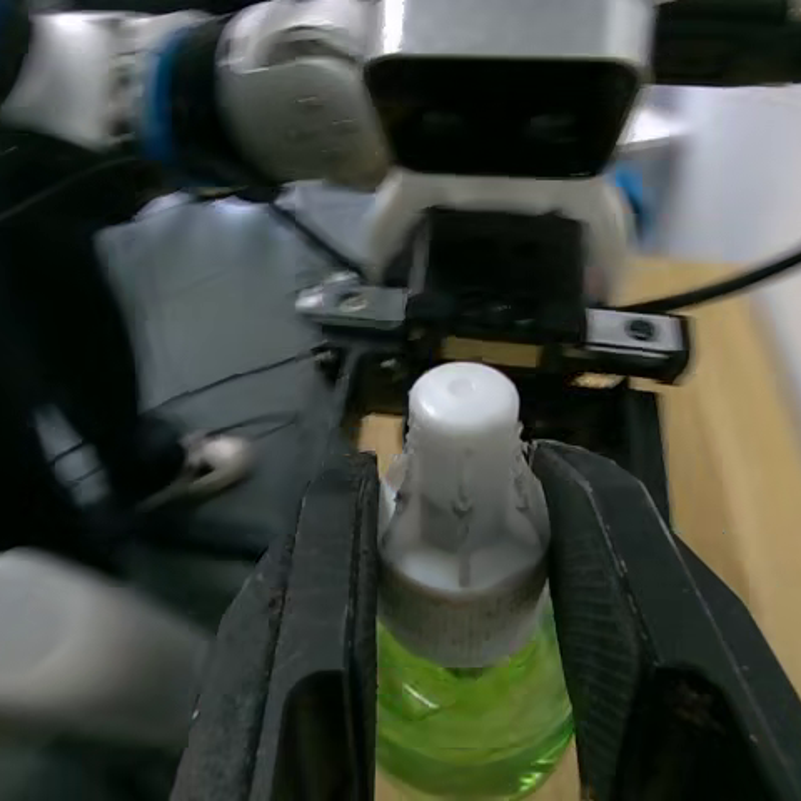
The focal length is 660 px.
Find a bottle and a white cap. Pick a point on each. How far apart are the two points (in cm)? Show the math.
Bottle: pixel (474, 713), depth: about 10.2 cm
White cap: pixel (466, 534), depth: about 8.3 cm
Gap in the image plane: about 3.2 cm
Depth gap = 10.2 - 8.3 = 1.9 cm
Straight-line distance = sqrt(gap in the image plane^2 + depth gap^2) = sqrt(3.2^2 + 1.9^2) = 3.7 cm
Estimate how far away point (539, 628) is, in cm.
9.5
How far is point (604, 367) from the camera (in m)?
0.140
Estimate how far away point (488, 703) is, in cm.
10.1
